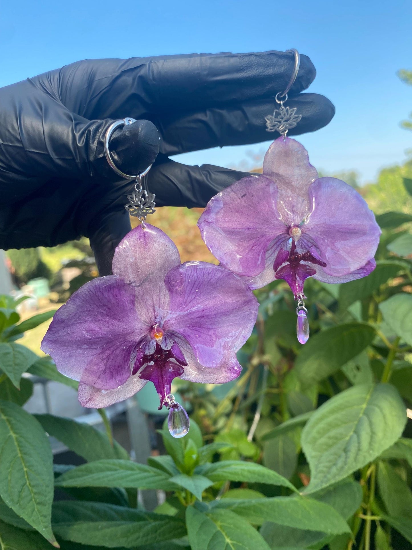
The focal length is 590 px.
The iridescent teardrop bead located at (302, 326) is at a depth of 0.26 m.
Measured from the camera, the point at (109, 234) is 0.31 m away.
Comparing how far the orchid earring located at (140, 211) and the point at (246, 72) are from the camera, the nearer is the orchid earring located at (140, 211).
In camera coordinates, the purple orchid flower located at (151, 323) has a depth of 0.24 m.
The distance from the iridescent teardrop bead located at (302, 326) to the purple orchid flower located at (151, 323) is 0.07 m.
